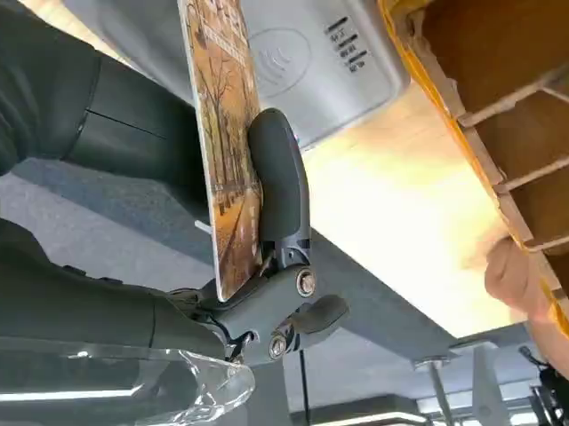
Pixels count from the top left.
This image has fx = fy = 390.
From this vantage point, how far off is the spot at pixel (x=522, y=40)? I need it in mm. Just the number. 109
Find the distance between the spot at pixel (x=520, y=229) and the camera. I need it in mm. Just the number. 126
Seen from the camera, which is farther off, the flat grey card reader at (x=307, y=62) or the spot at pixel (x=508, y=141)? flat grey card reader at (x=307, y=62)
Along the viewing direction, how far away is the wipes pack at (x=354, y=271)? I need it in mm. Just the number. Wipes pack not visible
